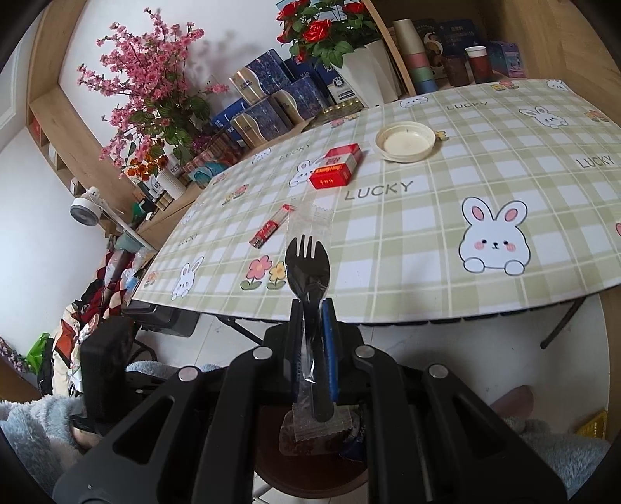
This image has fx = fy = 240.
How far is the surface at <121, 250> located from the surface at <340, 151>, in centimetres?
Around 206 centimetres.
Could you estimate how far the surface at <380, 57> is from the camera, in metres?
Around 0.47 metres.
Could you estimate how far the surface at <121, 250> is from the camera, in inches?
Around 62 inches.
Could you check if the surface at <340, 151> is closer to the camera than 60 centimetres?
Yes.
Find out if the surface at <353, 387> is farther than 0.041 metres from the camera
Yes.
